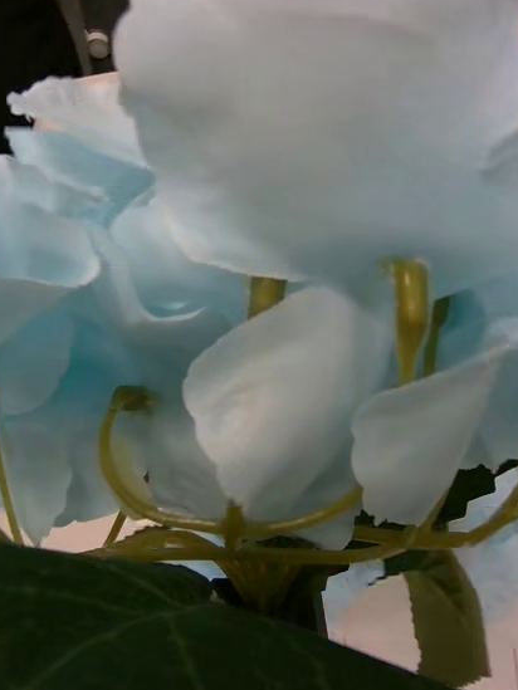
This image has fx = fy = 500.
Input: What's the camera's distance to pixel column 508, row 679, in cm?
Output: Approx. 30.6 cm
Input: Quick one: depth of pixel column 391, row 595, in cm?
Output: Approx. 33.1 cm
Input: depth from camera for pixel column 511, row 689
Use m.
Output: Approx. 0.305 m
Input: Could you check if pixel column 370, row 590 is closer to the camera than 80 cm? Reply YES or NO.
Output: YES
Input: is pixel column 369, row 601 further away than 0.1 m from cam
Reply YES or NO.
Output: YES
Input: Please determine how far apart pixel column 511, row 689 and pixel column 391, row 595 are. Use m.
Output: Approx. 0.088 m
